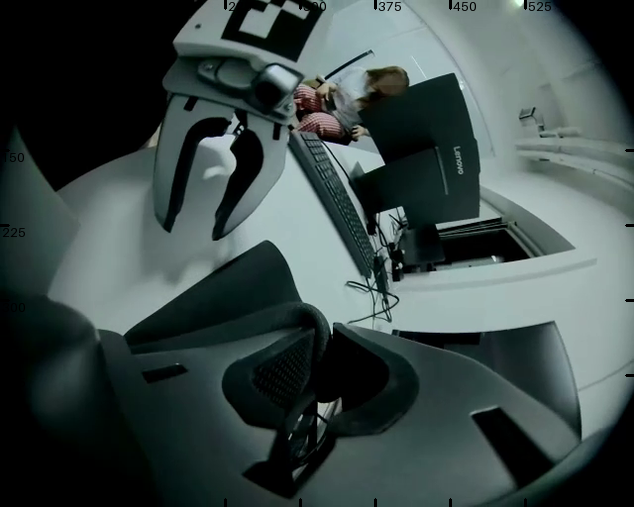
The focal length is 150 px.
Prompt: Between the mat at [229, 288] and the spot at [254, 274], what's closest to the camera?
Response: The mat at [229, 288].

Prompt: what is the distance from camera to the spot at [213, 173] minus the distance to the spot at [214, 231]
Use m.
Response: 0.052 metres.

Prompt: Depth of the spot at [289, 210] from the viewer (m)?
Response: 0.263 metres.

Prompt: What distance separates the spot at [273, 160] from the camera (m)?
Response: 0.112 metres.

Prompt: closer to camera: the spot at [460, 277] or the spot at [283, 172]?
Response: The spot at [283, 172].

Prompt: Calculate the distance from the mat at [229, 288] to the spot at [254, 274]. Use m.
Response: 0.037 metres.

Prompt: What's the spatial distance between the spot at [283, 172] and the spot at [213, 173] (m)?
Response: 0.132 metres.

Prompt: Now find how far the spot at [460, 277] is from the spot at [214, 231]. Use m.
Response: 0.815 metres.

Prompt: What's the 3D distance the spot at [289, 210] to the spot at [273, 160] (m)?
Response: 0.152 metres.

